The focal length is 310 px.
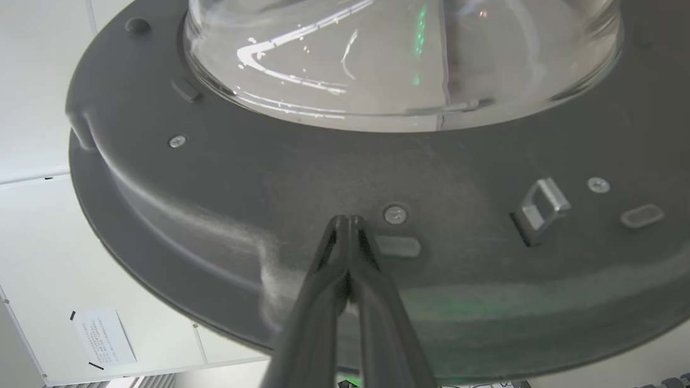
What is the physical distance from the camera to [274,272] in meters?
0.109

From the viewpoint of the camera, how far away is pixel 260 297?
0.367ft

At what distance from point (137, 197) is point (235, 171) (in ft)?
0.147

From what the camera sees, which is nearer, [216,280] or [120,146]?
[216,280]

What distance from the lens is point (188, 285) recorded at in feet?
0.384

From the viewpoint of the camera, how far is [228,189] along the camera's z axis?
0.407 ft

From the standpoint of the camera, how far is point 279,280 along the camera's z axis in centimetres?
10.7

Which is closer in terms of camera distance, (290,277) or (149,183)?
(290,277)

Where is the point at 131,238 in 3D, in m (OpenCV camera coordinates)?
(-0.092, 0.019, 0.129)

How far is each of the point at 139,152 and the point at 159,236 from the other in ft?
0.139

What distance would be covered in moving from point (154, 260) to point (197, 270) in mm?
20

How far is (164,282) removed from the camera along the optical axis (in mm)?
118

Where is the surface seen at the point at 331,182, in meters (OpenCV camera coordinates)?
(-0.006, -0.005, 0.125)

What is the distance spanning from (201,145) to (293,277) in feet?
0.255

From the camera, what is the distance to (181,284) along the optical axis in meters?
0.118

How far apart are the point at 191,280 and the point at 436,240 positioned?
0.094 m

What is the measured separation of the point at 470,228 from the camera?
0.111m

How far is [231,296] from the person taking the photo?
114mm

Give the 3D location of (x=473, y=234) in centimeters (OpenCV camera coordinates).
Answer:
(4.5, 1.4, 11.1)
